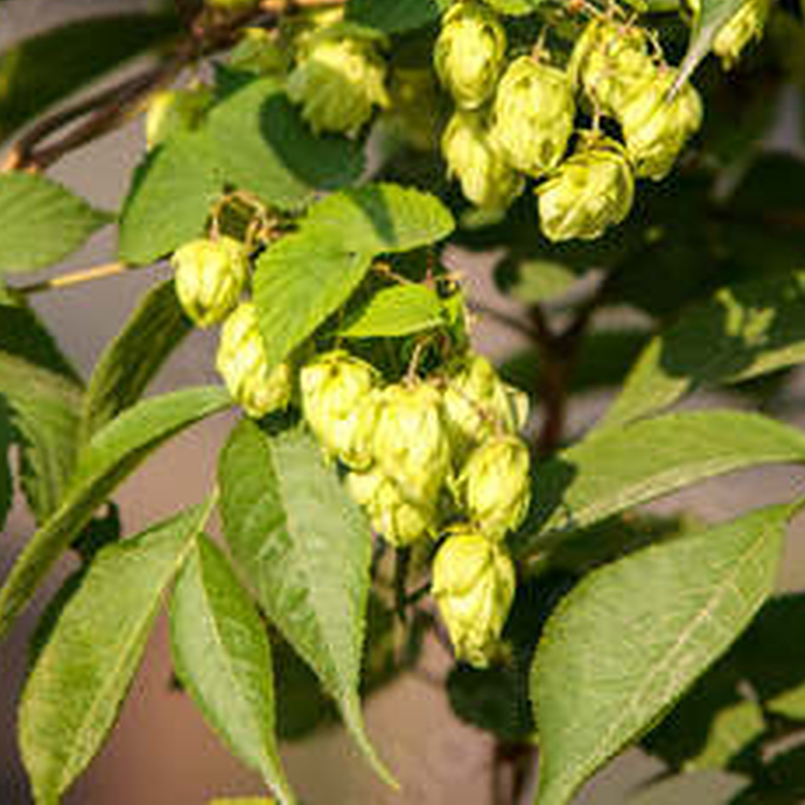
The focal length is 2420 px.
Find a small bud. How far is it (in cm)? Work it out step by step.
Location: (474, 593)
Edge pixels: (470, 533), (477, 666)
Size in the image = sqrt((477 - 470)**2 + (666 - 533)**2) = 133 px
Physical size ~ 2.9 cm
Distance from the camera = focal length * physical size / size in the image = 2420 * 2.9 / 133 = 52.8 cm
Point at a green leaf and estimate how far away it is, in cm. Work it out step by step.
Location: (302, 554)
Edge pixels: (253, 421), (393, 785)
Size in the image = sqrt((393 - 253)**2 + (785 - 421)**2) = 390 px
Physical size ~ 8.7 cm
Distance from the camera = focal length * physical size / size in the image = 2420 * 8.7 / 390 = 54.0 cm
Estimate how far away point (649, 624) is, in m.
0.539
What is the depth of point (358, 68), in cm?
56.4
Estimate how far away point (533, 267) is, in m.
0.701
